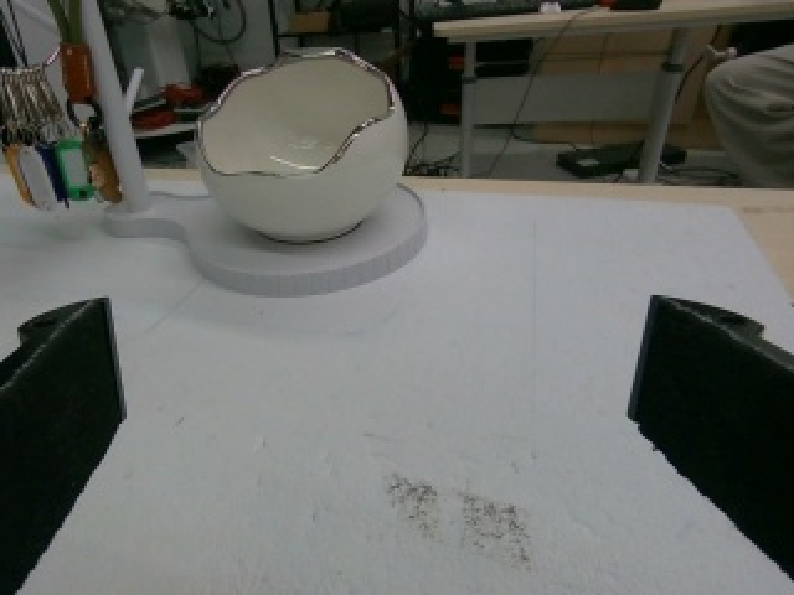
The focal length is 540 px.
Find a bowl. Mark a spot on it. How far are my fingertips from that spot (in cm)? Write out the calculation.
Where the fingertips would meet: pixel (360, 327), depth ≈ 11.2 cm
Bowl: pixel (303, 127), depth ≈ 38.8 cm
Ahead = object depth - fingertip depth = 38.8 - 11.2 = 27.6 cm
Right of the fingertips ≈ -1.9 cm
Down from the fingertips ≈ -12.8 cm
Distance = sqrt(ahead^2 + right^2 + down^2) = sqrt(27.6^2 + (-1.9)^2 + (-12.8)^2) = 30.5 cm
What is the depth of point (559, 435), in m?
0.217
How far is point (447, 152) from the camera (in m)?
2.361
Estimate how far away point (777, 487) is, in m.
0.067
